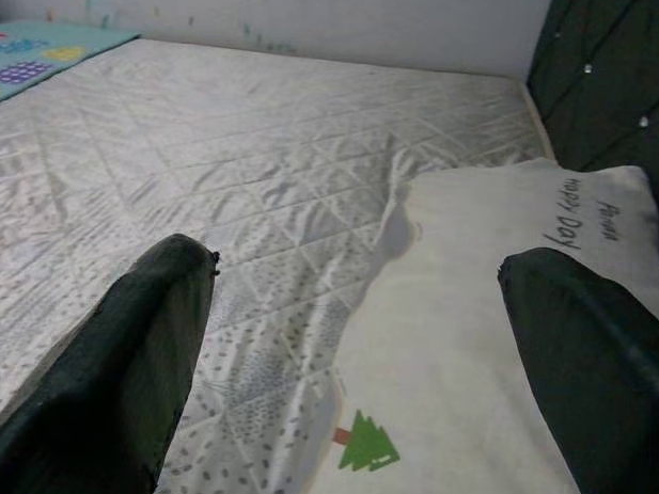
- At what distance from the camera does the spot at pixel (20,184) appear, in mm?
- 753 millimetres
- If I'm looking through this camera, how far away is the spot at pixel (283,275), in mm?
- 607 millimetres
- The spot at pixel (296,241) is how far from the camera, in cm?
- 66.6 centimetres
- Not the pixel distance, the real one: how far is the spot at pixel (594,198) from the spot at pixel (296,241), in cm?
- 39.1 centimetres
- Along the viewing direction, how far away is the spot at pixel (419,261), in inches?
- 16.6 inches
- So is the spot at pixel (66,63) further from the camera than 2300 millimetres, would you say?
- no
